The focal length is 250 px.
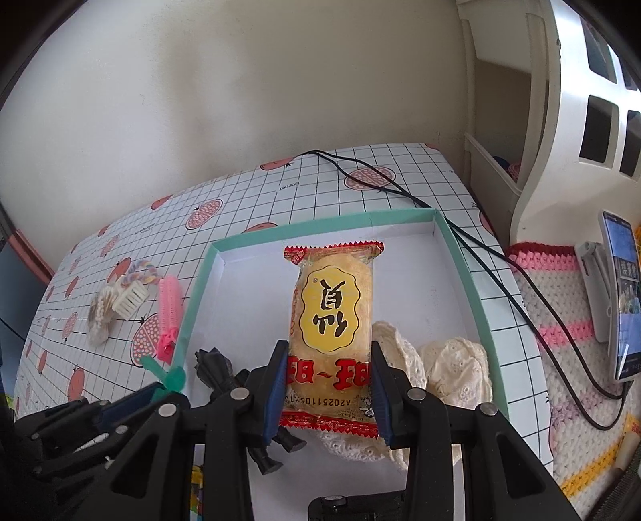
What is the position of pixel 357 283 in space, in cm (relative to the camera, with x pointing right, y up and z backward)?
(1.6, 0.0, -11.8)

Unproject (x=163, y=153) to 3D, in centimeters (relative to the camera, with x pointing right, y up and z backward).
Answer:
(-37.3, 30.0, -42.6)

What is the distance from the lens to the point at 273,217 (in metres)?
0.297

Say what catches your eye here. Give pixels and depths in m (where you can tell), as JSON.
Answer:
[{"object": "cream lace cloth", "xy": [457, 369]}, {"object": "teal-rimmed box", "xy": [461, 257], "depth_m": 0.169}, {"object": "yellow snack packet", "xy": [333, 317], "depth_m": 0.112}]

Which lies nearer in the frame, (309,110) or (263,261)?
(263,261)

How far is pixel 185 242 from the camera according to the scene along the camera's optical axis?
31.5 cm

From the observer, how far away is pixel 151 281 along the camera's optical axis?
243mm

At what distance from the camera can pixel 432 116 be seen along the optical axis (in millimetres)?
350

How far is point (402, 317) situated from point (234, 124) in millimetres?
463

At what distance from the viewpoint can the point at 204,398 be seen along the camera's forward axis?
171mm

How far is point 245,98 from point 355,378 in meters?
0.484

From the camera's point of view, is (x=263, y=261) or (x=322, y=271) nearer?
(x=322, y=271)

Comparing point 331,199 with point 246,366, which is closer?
point 246,366

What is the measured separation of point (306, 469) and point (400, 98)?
51.8 centimetres

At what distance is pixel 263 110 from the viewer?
0.371 m

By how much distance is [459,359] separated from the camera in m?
0.119

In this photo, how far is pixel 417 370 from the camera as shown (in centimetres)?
11.6

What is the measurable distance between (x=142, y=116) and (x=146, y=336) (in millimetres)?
488
